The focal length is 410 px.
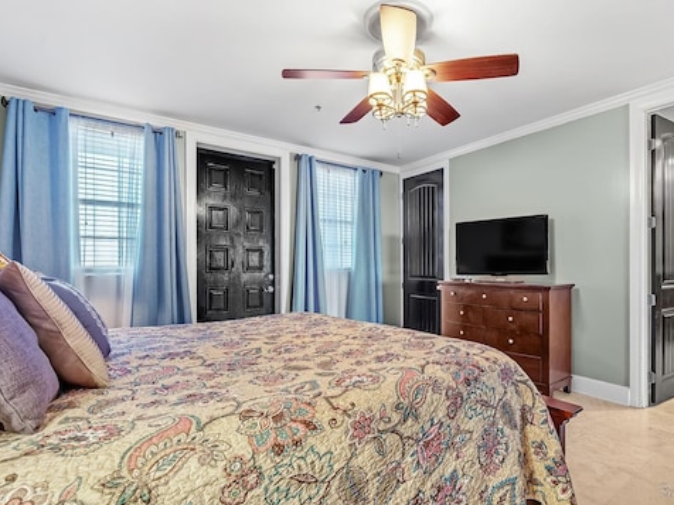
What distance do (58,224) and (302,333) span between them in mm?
2312

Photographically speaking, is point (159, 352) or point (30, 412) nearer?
point (30, 412)

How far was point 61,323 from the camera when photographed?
1.32 m

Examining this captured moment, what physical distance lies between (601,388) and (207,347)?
307 centimetres

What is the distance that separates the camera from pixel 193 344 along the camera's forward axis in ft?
6.48

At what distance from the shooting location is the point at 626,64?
2.47 metres

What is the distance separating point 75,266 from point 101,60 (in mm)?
1585

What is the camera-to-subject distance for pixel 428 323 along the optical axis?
495 cm

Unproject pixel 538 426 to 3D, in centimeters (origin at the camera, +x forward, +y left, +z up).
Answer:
(149, -75, -65)

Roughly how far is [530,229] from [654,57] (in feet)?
5.31

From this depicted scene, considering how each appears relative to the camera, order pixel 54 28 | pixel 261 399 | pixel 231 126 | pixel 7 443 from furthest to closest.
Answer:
pixel 231 126 → pixel 54 28 → pixel 261 399 → pixel 7 443

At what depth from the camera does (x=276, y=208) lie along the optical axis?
4.50m

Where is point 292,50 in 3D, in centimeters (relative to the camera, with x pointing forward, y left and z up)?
(251, 26, 124)

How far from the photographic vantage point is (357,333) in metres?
2.10

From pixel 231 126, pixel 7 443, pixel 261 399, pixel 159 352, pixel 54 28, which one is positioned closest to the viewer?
pixel 7 443

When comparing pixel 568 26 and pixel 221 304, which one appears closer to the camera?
pixel 568 26

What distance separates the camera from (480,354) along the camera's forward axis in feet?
5.23

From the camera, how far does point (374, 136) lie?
4164mm

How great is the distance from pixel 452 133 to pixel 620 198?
1.64 meters

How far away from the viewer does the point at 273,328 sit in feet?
7.62

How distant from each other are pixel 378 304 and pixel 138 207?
277cm

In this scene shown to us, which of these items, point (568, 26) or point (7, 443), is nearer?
point (7, 443)

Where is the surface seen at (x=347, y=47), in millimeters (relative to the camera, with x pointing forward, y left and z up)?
(2424, -71, 1230)
